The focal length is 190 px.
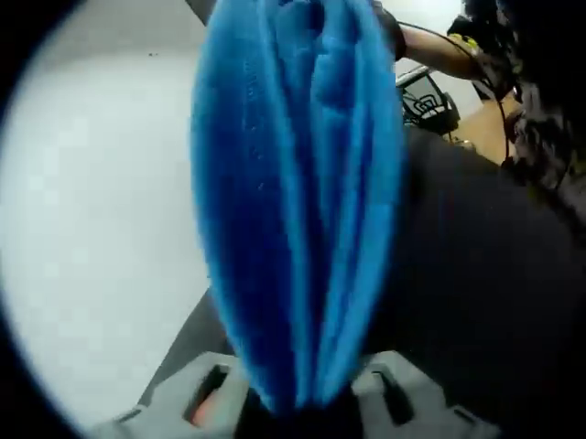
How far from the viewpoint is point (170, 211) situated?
570 mm

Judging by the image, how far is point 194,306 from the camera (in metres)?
0.487

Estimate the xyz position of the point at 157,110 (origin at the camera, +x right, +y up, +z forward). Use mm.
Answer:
(-700, 551, 670)

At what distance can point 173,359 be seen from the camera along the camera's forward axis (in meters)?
0.276

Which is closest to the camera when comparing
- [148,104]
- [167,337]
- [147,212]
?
[167,337]

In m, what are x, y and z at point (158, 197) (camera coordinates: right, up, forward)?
(-0.483, 0.079, 0.551)

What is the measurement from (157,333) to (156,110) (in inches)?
38.08

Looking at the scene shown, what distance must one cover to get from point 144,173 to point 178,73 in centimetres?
100.0

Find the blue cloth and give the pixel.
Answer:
(298,192)

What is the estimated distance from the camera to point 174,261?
509 mm

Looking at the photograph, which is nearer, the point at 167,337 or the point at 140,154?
the point at 167,337

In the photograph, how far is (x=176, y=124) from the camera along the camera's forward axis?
0.737 meters

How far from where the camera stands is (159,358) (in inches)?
12.51

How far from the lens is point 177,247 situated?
1.761ft

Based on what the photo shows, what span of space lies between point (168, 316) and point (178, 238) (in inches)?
10.24

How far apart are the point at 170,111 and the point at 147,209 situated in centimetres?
61.0

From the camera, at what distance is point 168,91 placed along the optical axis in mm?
765

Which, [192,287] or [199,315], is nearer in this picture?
[199,315]
